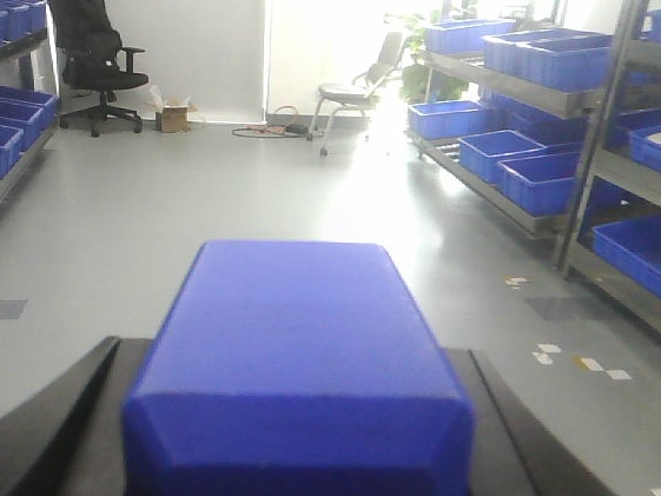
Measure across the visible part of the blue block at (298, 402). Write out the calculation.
Actual size ≈ 4.2 cm
Edge pixels: (125, 402), (469, 402)
Size in pixels = 469 − 125 = 344 px
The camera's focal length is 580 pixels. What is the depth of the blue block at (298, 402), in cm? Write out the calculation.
Depth = focal length × actual size ÷ size in pixels = 580 × 4.2 ÷ 344 = 7.1 cm
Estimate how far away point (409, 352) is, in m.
0.082
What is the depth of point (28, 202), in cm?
291.6
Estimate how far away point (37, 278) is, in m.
2.240
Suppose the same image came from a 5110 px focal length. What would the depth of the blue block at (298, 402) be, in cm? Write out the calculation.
Depth = focal length × actual size ÷ size in pixels = 5110 × 4.2 ÷ 344 = 62.4 cm
